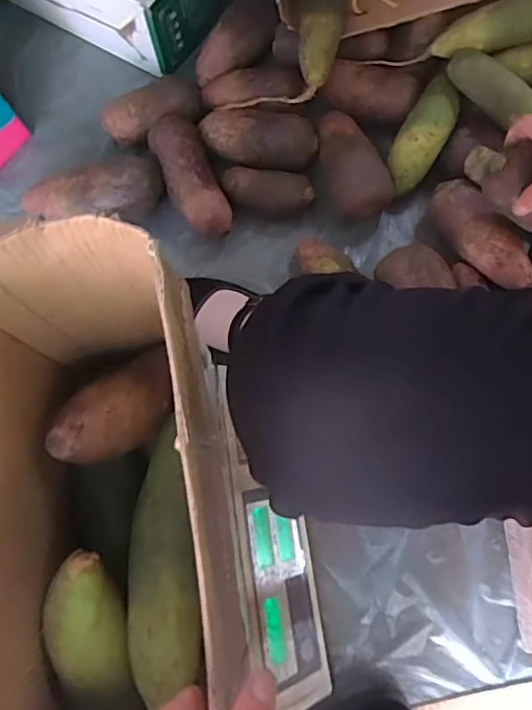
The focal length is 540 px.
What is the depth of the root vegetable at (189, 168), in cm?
69.2
